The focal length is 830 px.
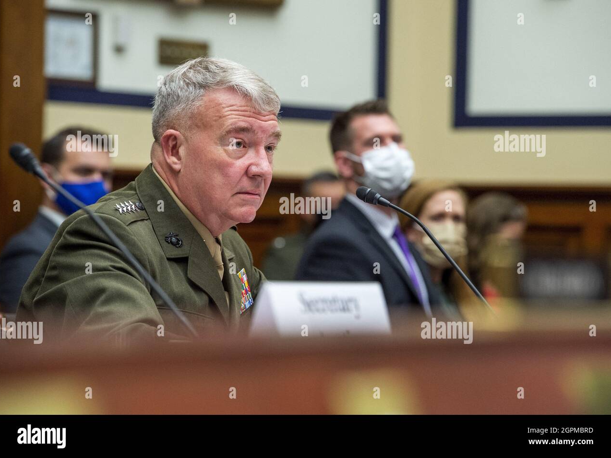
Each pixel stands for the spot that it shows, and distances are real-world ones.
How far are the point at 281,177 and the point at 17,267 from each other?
1.99 meters

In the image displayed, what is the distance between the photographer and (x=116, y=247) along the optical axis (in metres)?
1.42

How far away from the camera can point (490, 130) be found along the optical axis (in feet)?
15.6

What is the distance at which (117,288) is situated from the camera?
1327 millimetres

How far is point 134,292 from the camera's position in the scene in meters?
1.33

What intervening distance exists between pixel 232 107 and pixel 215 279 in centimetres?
33

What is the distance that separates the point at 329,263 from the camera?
2408 mm

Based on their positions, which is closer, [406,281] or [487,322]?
[487,322]

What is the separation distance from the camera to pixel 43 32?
3.05 m

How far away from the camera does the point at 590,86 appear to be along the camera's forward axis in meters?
4.73

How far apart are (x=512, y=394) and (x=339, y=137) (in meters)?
2.22

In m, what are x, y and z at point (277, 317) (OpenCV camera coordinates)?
(-0.04, 0.14, 1.32)

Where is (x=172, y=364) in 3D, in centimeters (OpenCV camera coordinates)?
(-9, 9, 56)

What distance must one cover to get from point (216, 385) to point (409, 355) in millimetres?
138

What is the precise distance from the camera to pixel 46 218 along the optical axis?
9.20 ft

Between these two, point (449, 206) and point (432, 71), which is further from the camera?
point (432, 71)

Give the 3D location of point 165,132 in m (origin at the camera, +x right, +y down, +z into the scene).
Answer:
(-0.27, -0.19, 1.63)

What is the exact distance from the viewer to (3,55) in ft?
9.62

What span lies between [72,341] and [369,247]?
1.90 metres

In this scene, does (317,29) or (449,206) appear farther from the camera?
(317,29)

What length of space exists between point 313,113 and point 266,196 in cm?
52
